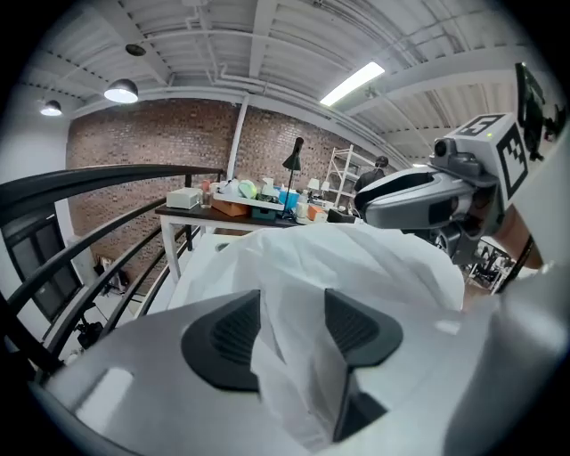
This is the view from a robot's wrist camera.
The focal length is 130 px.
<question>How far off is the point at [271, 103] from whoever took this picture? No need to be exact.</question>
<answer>216 cm.</answer>
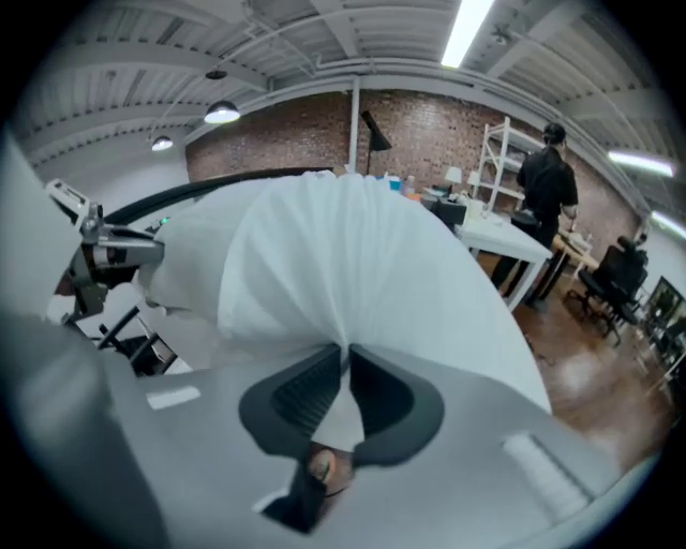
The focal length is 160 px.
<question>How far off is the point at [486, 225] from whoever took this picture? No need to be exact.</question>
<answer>72 cm.</answer>
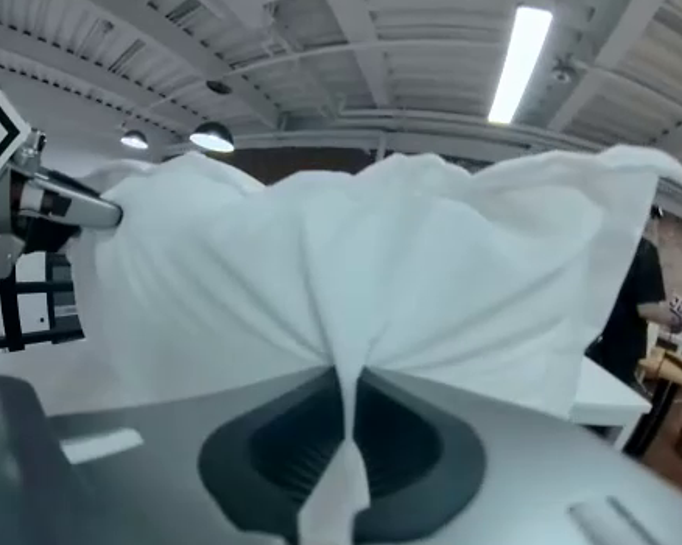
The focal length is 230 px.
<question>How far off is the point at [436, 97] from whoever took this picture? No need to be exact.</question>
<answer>221 cm.</answer>
